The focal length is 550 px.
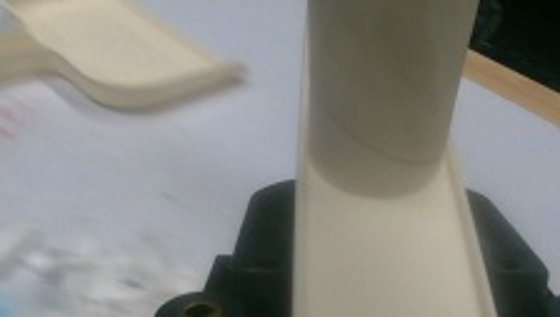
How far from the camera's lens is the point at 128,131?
0.326 meters

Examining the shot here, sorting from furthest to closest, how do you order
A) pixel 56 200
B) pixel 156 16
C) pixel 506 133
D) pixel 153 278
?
pixel 156 16
pixel 506 133
pixel 56 200
pixel 153 278

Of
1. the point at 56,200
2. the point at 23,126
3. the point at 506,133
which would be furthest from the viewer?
the point at 506,133

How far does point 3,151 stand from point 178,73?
0.123m

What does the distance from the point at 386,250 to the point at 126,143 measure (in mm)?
256

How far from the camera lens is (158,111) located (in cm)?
34.7

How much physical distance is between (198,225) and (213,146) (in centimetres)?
6.8

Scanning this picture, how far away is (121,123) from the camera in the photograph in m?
0.331

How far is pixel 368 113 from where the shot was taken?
8.7 cm

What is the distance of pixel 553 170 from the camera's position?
34.8 cm

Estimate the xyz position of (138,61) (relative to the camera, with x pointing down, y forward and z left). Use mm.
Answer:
(-65, 387, 95)

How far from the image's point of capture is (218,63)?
1.302ft

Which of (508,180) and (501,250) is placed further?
(508,180)

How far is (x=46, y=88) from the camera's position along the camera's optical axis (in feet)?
1.153

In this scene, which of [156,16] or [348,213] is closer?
[348,213]

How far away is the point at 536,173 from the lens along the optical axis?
343mm

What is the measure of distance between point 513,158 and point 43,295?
0.290 metres

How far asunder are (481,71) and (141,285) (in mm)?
379

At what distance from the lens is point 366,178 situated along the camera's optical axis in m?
0.091

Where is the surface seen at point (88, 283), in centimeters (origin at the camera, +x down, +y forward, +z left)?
(5.3, 22.9, 7.9)

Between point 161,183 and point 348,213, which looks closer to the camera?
point 348,213

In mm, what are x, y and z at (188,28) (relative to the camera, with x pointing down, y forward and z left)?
(-100, 443, 70)
